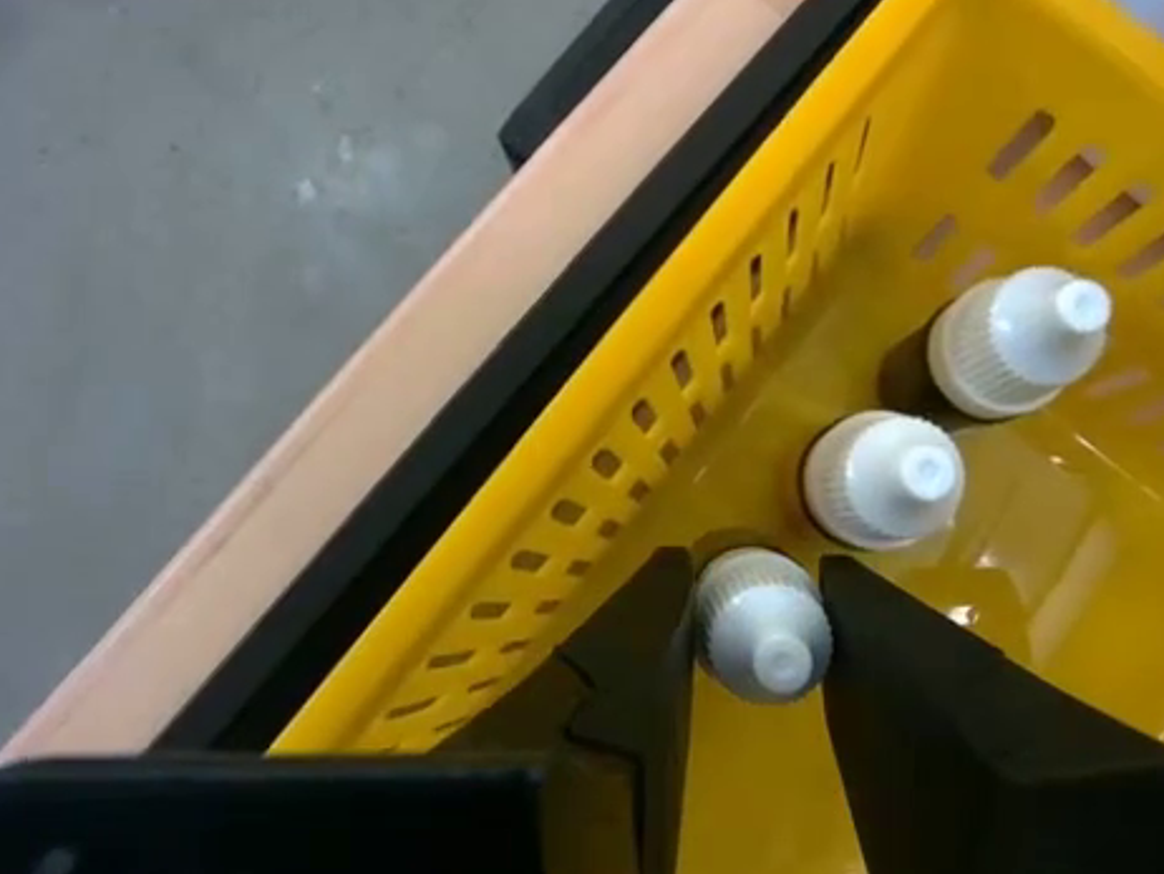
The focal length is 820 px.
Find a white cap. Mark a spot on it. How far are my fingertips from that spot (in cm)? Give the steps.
Where the fingertips would meet: at (755, 586), depth ~ 11.0 cm
White cap: at (1016, 336), depth ~ 9.3 cm
Ahead = object depth - fingertip depth = 9.3 - 11.0 = -1.7 cm
Right of the fingertips ~ 2.8 cm
Down from the fingertips ~ -3.1 cm
Straight-line distance = sqrt(ahead**2 + right**2 + down**2) = sqrt((-1.7)**2 + 2.8**2 + (-3.1)**2) = 4.5 cm
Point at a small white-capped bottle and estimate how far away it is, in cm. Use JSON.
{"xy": [759, 613], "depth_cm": 9.1}
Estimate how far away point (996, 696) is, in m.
0.068
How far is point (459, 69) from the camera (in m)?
1.010
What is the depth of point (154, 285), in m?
0.985
